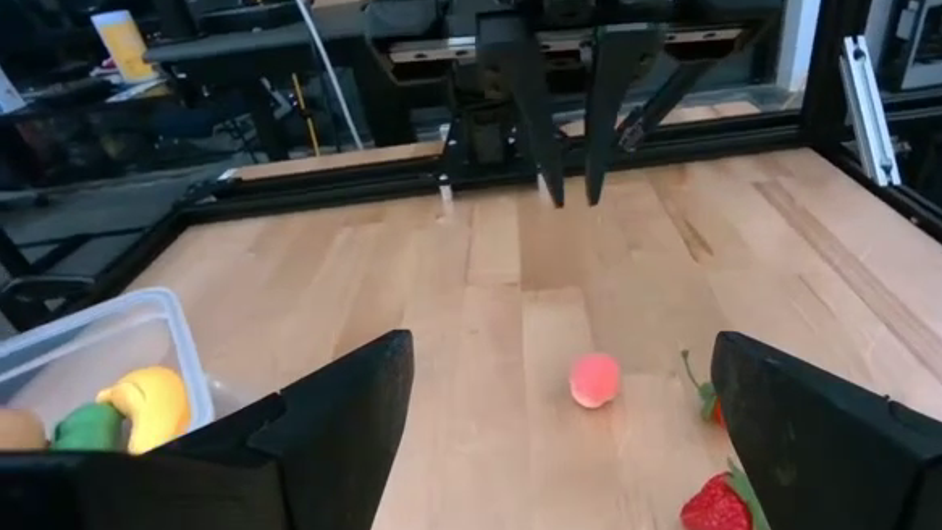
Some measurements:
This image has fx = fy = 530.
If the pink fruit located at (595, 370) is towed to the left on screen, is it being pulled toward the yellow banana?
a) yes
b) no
a
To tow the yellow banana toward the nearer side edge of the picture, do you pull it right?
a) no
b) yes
a
